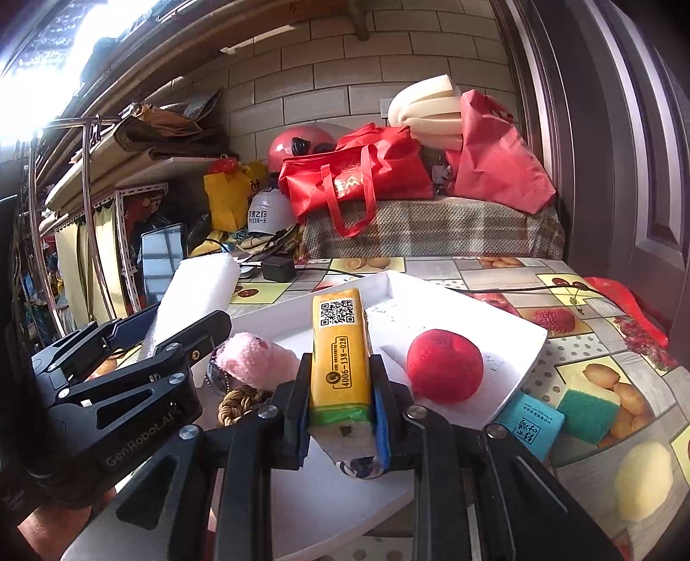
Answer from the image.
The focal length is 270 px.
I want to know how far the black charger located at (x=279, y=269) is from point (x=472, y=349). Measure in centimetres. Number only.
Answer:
39.7
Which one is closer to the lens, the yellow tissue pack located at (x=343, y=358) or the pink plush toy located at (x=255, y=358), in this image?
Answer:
yellow tissue pack
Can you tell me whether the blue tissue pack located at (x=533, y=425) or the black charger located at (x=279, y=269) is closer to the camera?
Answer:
blue tissue pack
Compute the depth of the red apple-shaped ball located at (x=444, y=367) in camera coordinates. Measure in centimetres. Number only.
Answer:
17.8
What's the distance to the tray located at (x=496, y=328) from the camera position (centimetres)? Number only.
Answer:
25.3
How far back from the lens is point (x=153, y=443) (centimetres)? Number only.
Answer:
6.4
